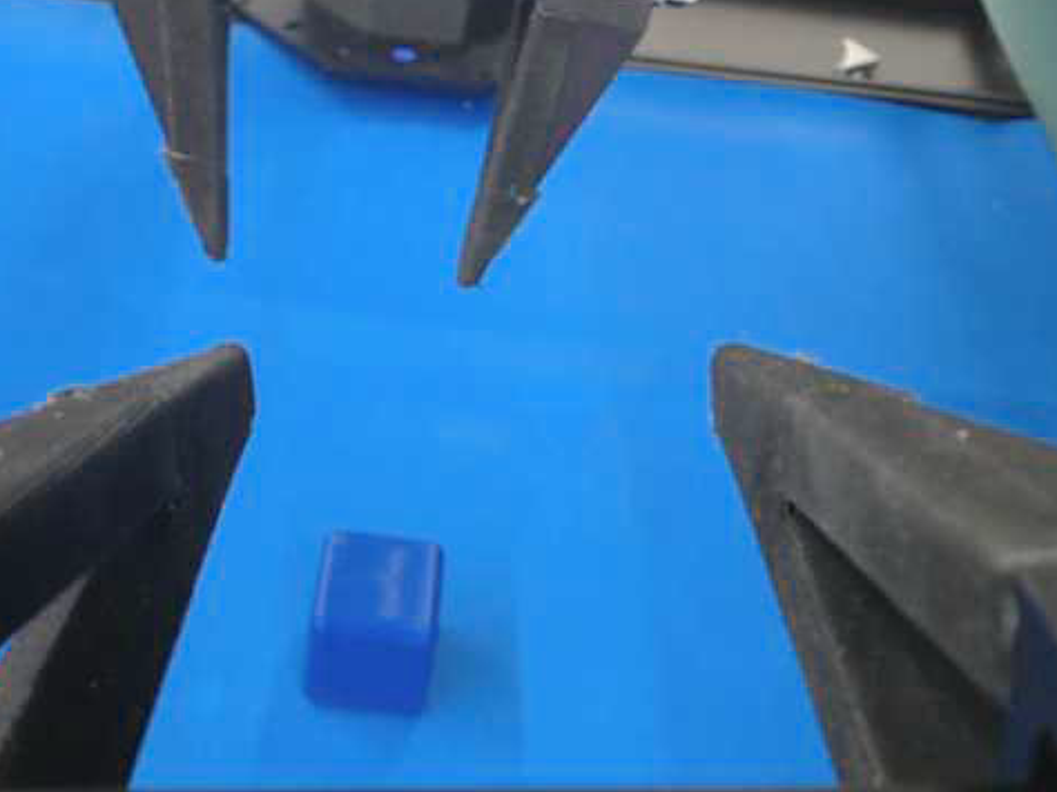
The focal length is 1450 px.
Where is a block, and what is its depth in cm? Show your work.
Pixel: (373, 619)
Endpoints: (313, 618), (437, 630)
Span in pixels = √((437 − 313)² + (630 − 618)²) = 125 px
Real span ≈ 3.7 cm
Depth = focal length × real span ÷ span in pixels = 1450 × 3.7 ÷ 125 = 42.9 cm
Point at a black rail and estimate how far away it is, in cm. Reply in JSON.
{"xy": [757, 41], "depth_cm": 86.2}
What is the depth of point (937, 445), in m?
0.112
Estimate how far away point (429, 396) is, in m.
0.583
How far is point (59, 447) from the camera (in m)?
0.112
